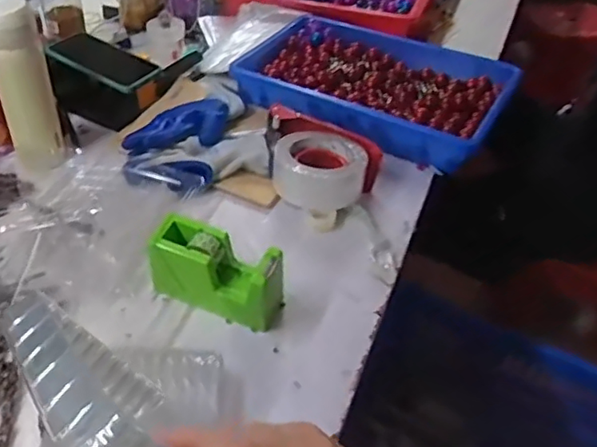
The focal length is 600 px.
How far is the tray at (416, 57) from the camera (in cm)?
91.0
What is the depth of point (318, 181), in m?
0.723
